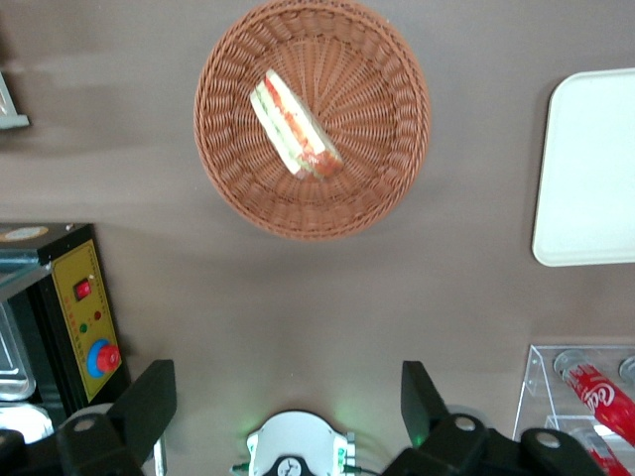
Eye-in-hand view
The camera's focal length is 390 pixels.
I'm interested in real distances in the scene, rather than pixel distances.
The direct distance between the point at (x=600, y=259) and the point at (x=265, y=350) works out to 0.547 m.
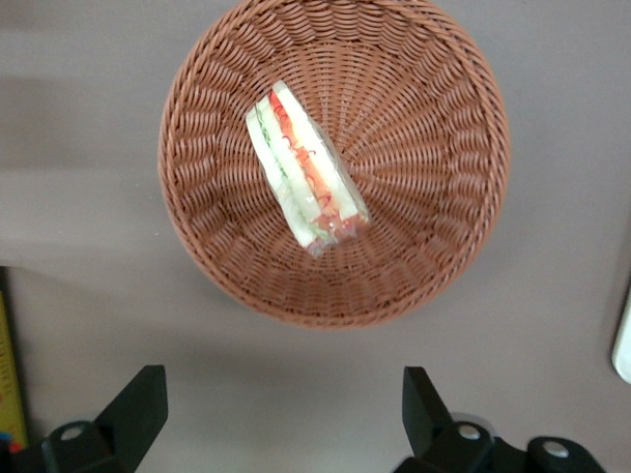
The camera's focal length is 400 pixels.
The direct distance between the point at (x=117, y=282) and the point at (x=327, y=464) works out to 0.336 m.
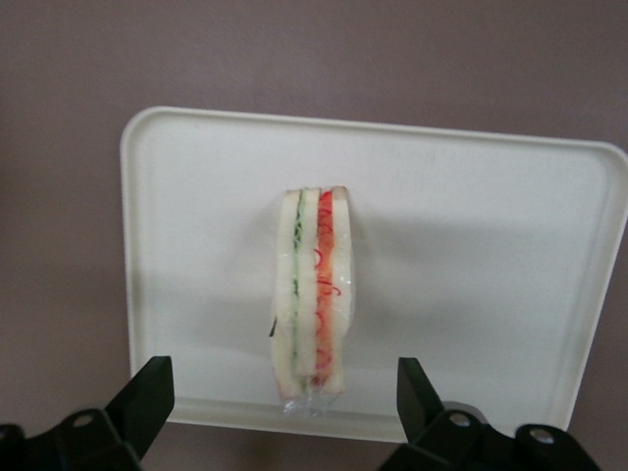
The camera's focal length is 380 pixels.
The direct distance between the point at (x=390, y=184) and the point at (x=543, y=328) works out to 0.175 m.
